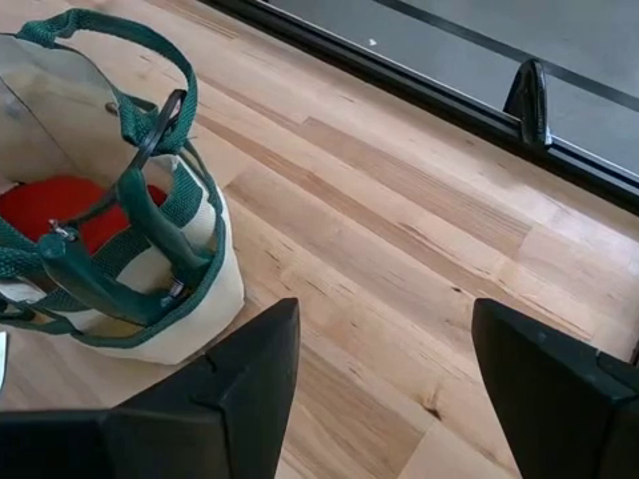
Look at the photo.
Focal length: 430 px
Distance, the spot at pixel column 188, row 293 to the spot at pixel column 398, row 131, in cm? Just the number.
25.8
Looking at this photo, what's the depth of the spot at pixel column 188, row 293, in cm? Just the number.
21.9
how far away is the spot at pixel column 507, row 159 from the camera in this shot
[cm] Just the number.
37.0
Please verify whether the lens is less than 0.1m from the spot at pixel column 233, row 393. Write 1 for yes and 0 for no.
1
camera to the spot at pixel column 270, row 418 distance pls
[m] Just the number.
0.080
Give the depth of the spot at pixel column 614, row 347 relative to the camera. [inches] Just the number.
11.0
